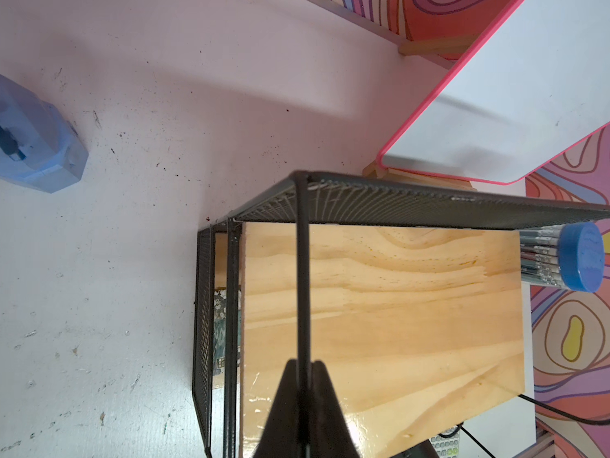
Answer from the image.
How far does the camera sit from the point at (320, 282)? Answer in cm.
16.3
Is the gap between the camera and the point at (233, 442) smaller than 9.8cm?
no
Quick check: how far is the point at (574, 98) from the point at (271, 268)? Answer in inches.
16.6
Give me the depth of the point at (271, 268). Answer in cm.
15.2
